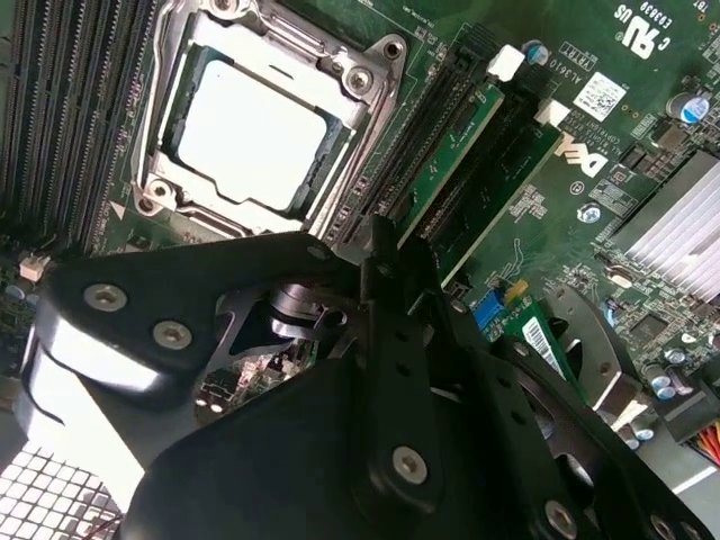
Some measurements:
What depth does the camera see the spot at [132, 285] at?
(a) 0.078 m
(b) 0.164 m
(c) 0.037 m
a

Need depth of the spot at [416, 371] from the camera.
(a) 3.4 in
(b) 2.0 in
a

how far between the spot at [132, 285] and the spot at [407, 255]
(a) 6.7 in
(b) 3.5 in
b

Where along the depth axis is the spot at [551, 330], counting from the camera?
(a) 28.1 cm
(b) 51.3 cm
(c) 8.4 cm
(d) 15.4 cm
d

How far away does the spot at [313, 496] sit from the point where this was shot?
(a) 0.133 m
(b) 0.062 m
b

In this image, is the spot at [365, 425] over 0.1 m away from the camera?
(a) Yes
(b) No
b

